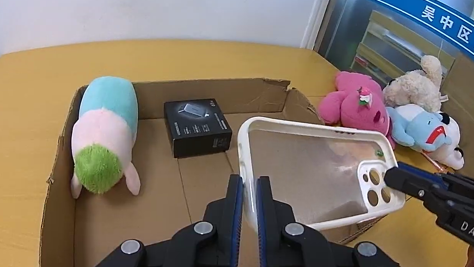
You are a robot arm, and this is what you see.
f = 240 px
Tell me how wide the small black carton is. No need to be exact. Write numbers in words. ten centimetres
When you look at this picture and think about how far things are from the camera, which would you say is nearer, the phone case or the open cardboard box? the phone case
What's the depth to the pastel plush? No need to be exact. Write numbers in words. twenty-five centimetres
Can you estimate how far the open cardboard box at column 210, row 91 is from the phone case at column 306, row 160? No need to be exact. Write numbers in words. thirty-two centimetres
